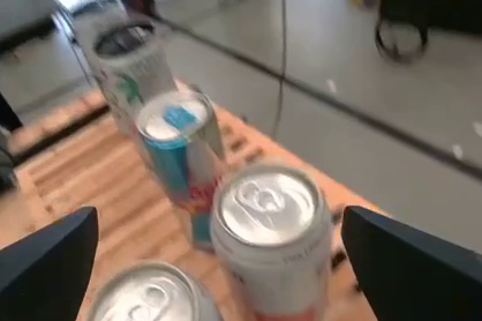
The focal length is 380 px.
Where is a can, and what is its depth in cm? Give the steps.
Position in the image: (268, 223)
Opposite edges: (232, 272), (331, 220)
Apparent span = sqrt((331 - 232)^2 + (272 - 220)^2) = 112 px
Physical span ≈ 5.7 cm
Distance = focal length * physical span / apparent span = 380 * 5.7 / 112 = 19.3 cm
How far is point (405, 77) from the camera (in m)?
1.886
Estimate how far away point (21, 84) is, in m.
2.900
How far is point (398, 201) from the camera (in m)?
1.425
